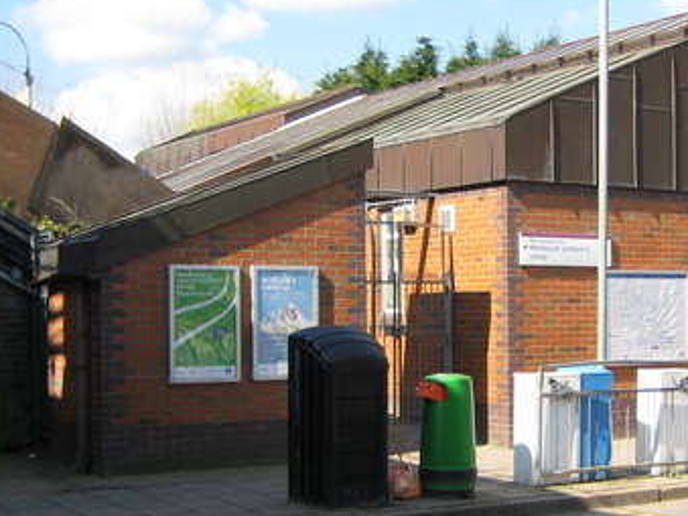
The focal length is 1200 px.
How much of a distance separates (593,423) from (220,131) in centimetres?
2188

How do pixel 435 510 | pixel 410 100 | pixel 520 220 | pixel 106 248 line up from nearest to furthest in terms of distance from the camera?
pixel 435 510 < pixel 106 248 < pixel 520 220 < pixel 410 100

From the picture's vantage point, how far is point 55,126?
17.2 meters

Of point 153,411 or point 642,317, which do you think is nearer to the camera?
point 153,411

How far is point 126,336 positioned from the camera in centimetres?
1250

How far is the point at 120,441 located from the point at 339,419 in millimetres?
3004

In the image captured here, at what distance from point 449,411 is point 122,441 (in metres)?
3.56

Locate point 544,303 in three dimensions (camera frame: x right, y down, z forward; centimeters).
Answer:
(255, 58, 1510)

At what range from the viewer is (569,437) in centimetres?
1184

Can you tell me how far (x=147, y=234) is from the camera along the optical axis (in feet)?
41.3

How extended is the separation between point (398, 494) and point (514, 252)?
4773 mm

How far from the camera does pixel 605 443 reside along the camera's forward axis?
12038 mm

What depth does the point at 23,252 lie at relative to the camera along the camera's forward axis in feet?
48.8

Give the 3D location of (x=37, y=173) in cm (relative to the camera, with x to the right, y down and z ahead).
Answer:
(-420, -115, 1713)

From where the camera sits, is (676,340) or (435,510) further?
(676,340)

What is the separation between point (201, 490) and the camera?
1152 cm

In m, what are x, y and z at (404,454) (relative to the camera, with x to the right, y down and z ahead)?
(0.72, 2.31, 14.06)

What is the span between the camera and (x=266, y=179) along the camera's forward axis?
43.7 feet

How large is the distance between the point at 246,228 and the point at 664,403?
16.0ft

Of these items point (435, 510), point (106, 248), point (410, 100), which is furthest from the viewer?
point (410, 100)

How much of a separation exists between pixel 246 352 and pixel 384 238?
14.0 feet

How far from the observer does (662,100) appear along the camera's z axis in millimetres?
15893
